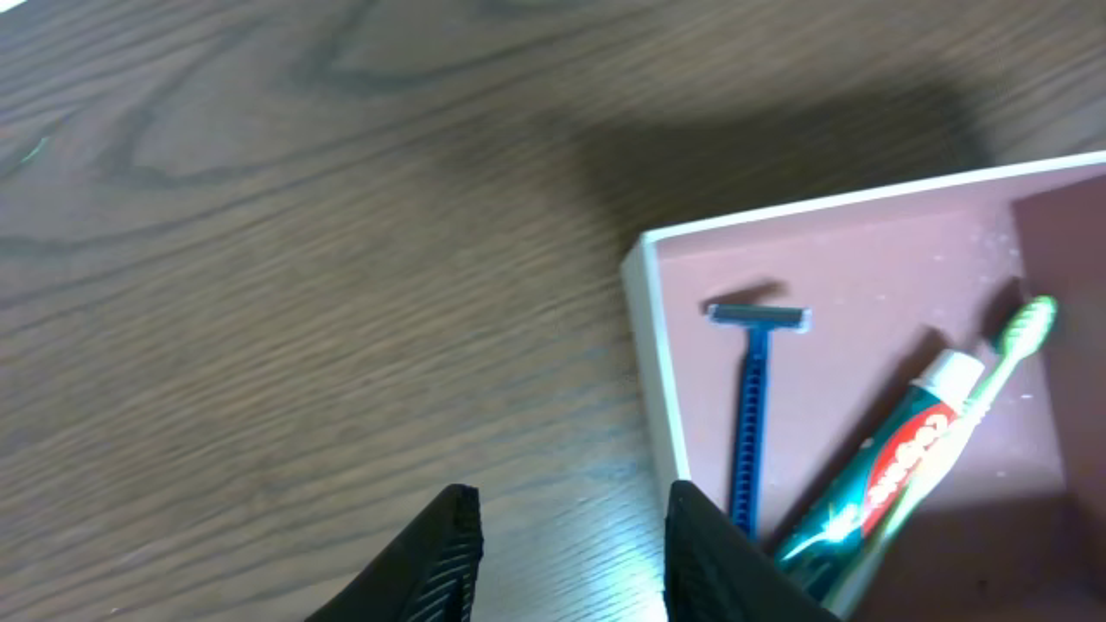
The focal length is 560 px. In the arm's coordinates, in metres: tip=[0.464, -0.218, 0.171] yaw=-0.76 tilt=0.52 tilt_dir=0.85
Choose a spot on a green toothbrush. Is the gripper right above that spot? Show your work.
Green toothbrush: pixel (1030, 325)
Going straight down, the gripper lands at: (561, 406)
Error right in the picture ≈ 0.210 m
Error up in the picture ≈ 0.040 m
Picture right, in the arm's axes = (cos(yaw), sin(yaw)) = (cos(-0.76), sin(-0.76)) = (0.725, -0.689)
Picture up, in the arm's axes = (-sin(yaw), cos(yaw)) = (0.689, 0.725)
Move = error right · picture right + error up · picture up = 0.210 · (0.725, -0.689) + 0.040 · (0.689, 0.725) = (0.180, -0.116) m
New position = tip + move = (0.464, -0.218) + (0.180, -0.116) = (0.644, -0.334) m
Length of the move = √(0.180² + (-0.116)²) = 0.214 m
Lined up (within 0.02 m)? 0.214 ≥ 0.02, so no
